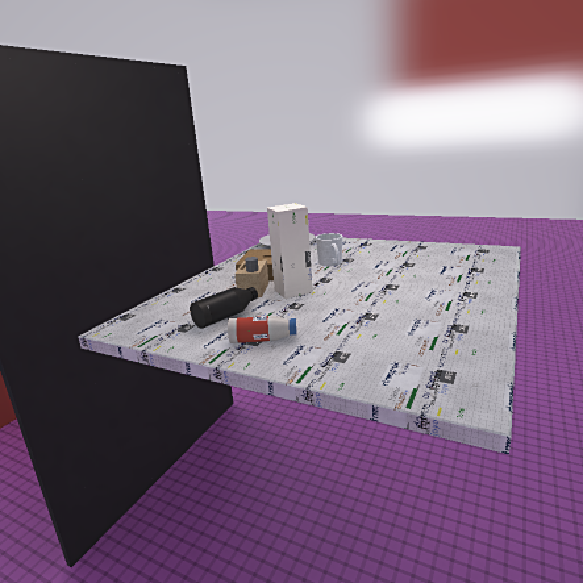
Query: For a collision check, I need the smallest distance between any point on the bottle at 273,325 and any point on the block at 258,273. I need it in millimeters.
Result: approx. 187 millimetres
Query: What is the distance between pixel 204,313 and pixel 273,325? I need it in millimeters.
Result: approx. 154 millimetres
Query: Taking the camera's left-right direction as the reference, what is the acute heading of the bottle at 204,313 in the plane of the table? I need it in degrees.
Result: approx. 44°
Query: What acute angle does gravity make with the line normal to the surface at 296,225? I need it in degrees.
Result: approx. 90°
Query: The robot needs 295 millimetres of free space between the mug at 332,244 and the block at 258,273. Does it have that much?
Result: no
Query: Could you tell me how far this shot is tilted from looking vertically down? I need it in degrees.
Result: approx. 69°
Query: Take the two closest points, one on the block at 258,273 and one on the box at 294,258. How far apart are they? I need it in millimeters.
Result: approx. 24 millimetres
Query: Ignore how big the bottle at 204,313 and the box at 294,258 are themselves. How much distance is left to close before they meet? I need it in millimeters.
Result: approx. 65 millimetres
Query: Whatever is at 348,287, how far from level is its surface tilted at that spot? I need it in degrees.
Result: approx. 0°
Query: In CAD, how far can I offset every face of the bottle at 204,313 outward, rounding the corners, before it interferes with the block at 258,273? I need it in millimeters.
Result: approx. 32 millimetres
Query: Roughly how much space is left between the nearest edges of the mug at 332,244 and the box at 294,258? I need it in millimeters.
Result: approx. 130 millimetres
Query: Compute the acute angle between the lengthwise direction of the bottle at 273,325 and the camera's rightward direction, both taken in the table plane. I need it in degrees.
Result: approx. 0°
